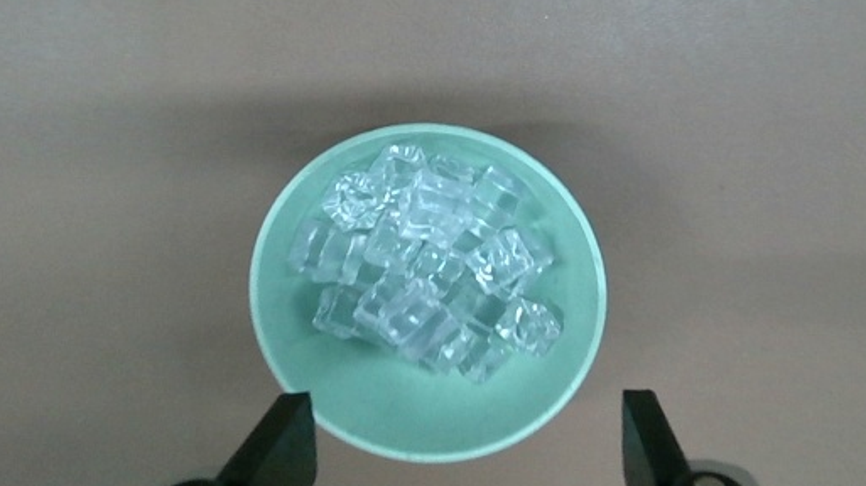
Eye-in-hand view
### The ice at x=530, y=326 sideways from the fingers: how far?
Maybe 0.8 in right.

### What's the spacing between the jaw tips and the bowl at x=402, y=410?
Something like 5.1 in.

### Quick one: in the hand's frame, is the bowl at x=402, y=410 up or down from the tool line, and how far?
You'd move 2.2 in down.

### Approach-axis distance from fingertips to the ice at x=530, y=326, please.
About 4.4 in along the axis.

